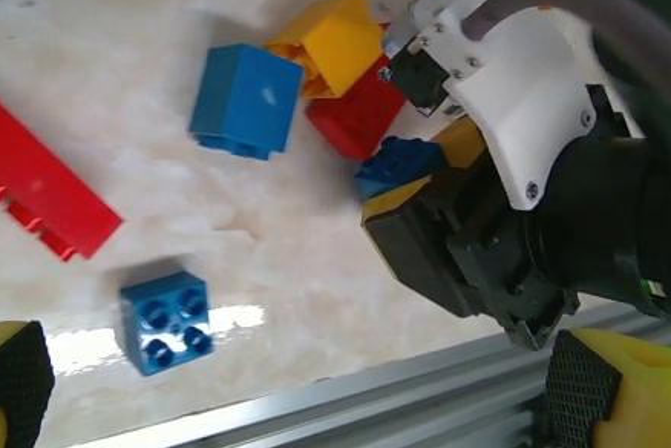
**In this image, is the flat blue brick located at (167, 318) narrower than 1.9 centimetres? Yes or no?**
no

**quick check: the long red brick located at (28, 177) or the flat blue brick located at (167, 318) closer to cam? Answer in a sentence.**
Comparing the long red brick located at (28, 177) with the flat blue brick located at (167, 318), the nearer to the camera is the long red brick.

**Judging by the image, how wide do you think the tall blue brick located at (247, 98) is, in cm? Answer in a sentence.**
The breadth of the tall blue brick located at (247, 98) is about 4.2 centimetres.

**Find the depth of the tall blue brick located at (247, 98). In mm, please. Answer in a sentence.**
Seen from the camera, the tall blue brick located at (247, 98) lies at a depth of 243 millimetres.

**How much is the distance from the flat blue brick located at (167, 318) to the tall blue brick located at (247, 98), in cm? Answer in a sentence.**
The flat blue brick located at (167, 318) and the tall blue brick located at (247, 98) are 9.3 centimetres apart.

